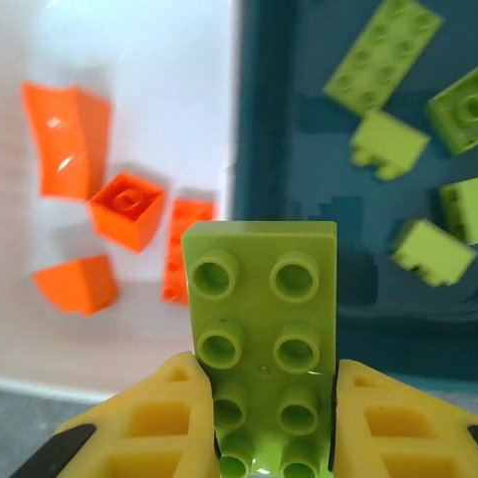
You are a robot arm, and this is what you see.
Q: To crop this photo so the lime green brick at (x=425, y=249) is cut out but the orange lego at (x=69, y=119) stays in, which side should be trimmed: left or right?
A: right
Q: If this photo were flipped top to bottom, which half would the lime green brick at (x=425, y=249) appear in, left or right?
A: right
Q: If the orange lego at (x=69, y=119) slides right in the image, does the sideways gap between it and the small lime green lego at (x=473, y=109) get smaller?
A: yes
